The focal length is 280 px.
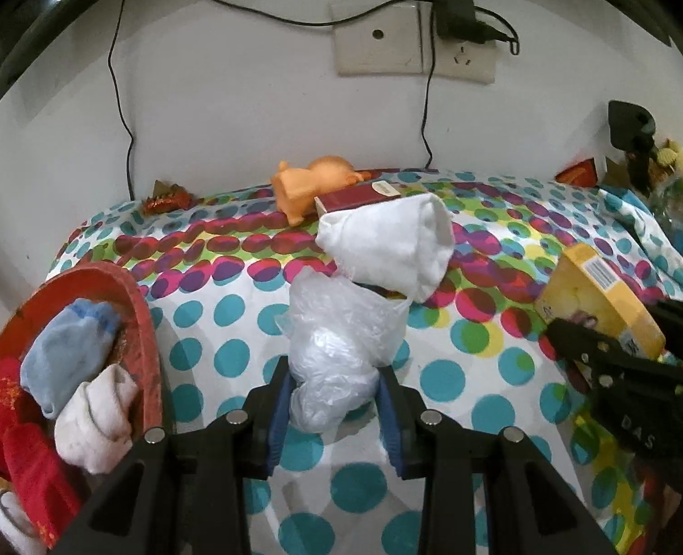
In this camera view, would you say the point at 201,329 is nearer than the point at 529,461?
No

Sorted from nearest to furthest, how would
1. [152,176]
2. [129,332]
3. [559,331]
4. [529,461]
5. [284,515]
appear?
[529,461] < [284,515] < [559,331] < [129,332] < [152,176]

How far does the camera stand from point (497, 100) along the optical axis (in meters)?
0.23

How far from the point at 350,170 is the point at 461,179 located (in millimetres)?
140

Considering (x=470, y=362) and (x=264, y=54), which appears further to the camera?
(x=264, y=54)

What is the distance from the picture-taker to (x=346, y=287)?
109 mm

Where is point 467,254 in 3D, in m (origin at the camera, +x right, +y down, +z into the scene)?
(0.094, -0.018, 0.195)

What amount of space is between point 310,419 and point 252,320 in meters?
0.09

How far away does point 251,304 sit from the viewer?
17.6 cm

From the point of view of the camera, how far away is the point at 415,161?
0.965 feet

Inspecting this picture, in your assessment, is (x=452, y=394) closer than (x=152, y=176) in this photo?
Yes

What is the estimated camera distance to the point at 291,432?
0.383 ft

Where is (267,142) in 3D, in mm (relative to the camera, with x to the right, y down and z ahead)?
(-80, -148, 273)

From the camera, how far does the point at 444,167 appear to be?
0.975ft

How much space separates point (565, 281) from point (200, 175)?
364mm

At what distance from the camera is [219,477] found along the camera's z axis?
0.153 feet

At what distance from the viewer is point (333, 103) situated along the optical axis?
0.806ft

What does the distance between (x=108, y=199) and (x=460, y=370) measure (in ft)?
1.52

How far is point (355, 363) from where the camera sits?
0.09 metres

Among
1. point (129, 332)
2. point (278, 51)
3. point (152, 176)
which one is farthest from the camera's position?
point (152, 176)

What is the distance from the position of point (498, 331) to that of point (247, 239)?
20.3cm

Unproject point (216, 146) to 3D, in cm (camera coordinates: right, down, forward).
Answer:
(-13.9, -14.9, 26.8)

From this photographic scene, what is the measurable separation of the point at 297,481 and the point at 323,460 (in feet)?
0.05
